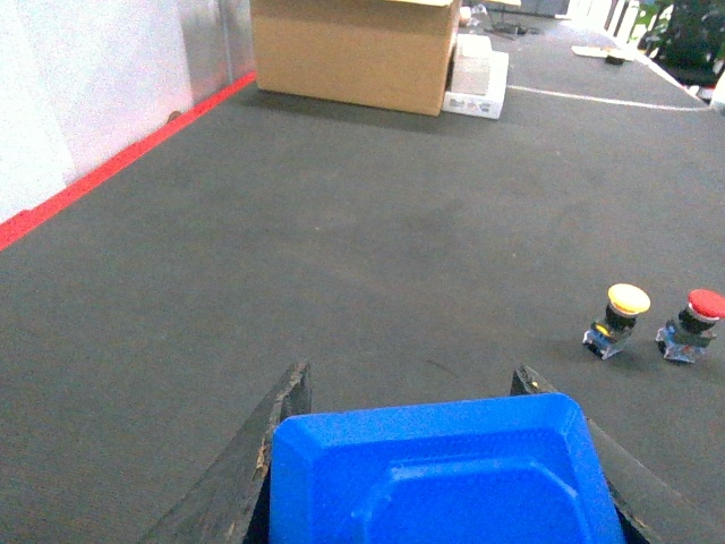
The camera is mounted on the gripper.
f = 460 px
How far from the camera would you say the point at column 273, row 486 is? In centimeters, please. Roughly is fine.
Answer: ~7 centimeters.
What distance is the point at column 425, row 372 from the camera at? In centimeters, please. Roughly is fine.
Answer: ~47 centimeters.
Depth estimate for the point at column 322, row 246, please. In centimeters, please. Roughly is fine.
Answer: ~63 centimeters.
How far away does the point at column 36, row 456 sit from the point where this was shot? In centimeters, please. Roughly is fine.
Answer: ~37 centimeters.
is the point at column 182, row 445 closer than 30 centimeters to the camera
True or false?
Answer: False.
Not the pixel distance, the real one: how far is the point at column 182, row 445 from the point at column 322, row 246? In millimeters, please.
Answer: ~323 millimeters.
